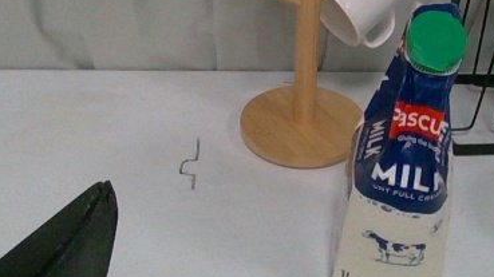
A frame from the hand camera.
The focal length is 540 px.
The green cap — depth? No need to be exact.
Approximately 27cm.
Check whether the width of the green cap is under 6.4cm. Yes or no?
Yes.
